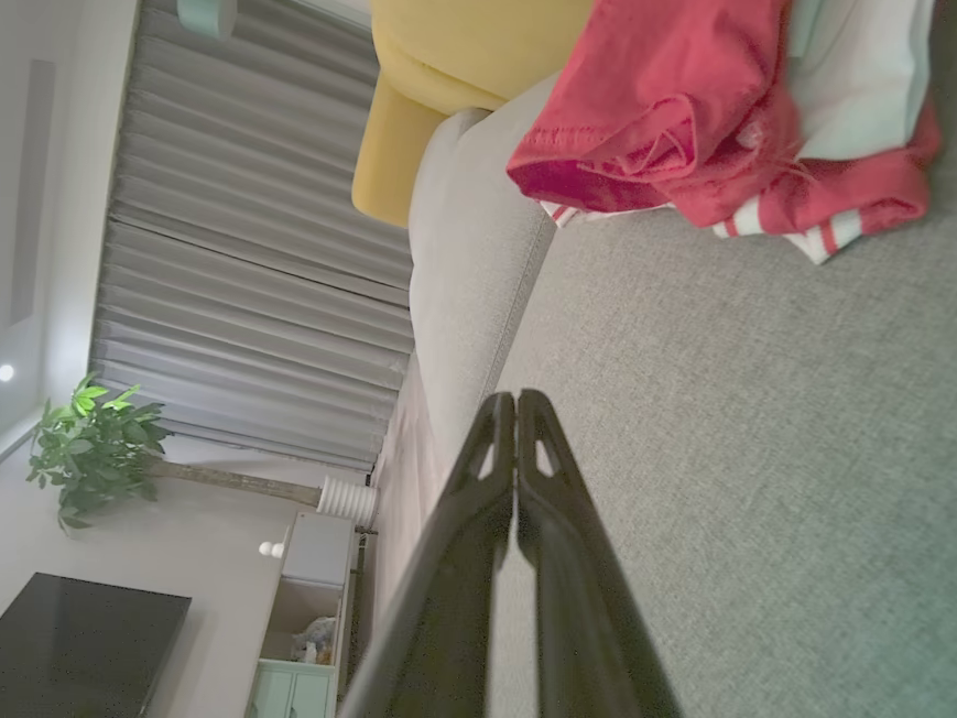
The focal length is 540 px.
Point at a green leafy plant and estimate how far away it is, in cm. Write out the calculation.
Position in the image: (94, 449)
Endpoints: (81, 527), (109, 399)
Size in pixels = √((109 − 81)² + (527 − 399)²) = 131 px
Physical size ≈ 73.1 cm
Distance = focal length × physical size / size in pixels = 540 × 73.1 / 131 = 301.3 cm
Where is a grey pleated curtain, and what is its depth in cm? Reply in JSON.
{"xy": [246, 254], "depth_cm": 354.9}
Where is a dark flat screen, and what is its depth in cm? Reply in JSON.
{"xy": [58, 641], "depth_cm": 225.3}
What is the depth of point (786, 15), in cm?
14.4
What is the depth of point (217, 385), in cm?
384.8
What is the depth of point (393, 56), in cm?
155.2
